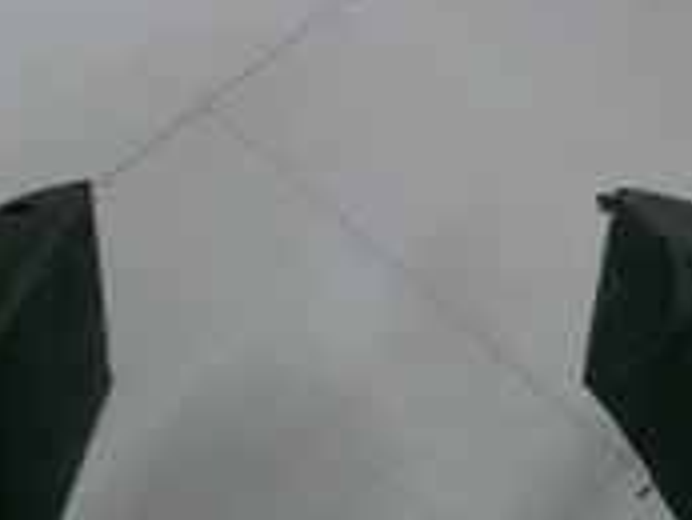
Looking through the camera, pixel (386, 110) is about 0.16 m away.
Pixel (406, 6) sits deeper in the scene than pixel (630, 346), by 0.07 m.
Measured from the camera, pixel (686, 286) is 0.09 m away.
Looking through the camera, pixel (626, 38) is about 0.17 m away.
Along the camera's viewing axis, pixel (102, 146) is 0.15 m out.
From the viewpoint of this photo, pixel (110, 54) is 0.16 m away.
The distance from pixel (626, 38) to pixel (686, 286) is 0.10 m.
